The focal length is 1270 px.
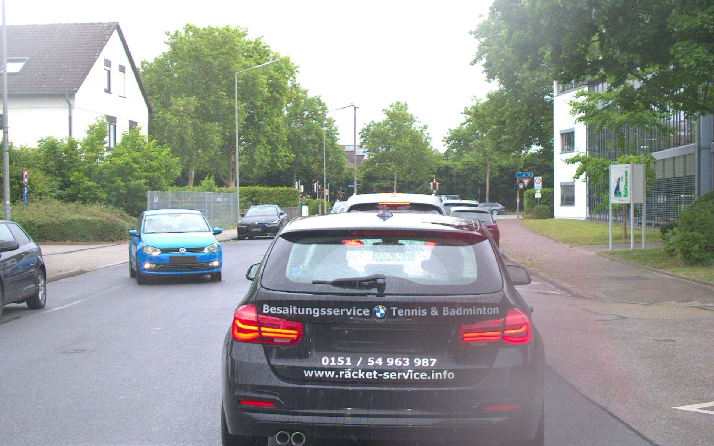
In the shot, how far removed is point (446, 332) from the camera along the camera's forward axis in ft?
20.5

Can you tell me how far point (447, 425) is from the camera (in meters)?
6.13

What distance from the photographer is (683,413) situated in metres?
9.68

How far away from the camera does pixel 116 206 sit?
48.0m

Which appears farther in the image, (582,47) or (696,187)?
(696,187)

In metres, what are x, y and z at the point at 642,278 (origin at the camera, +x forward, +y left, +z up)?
(25.56, -5.78, -1.21)

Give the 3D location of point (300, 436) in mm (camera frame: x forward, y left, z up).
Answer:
(6234, 264, -1060)

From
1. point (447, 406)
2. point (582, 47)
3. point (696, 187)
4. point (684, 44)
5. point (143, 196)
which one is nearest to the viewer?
point (447, 406)

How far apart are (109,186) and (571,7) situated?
2989 centimetres

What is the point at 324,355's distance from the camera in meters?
6.28

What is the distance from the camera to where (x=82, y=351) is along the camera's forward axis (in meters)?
13.7

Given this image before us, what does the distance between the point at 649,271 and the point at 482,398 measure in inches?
881

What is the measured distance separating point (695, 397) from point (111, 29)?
5458 centimetres

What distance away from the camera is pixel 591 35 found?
3030 centimetres

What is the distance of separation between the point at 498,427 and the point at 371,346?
734mm

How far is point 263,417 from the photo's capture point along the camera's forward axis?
6.26 m

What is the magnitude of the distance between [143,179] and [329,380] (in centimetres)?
4679

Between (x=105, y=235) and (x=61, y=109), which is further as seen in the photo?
(x=61, y=109)

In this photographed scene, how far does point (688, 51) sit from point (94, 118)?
124ft

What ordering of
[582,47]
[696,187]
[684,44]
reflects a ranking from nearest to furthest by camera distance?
[684,44], [582,47], [696,187]

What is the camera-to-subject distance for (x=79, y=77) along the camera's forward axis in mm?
57394

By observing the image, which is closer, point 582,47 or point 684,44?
point 684,44

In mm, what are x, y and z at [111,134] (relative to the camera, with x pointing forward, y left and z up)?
(53554, 10224, 3508)
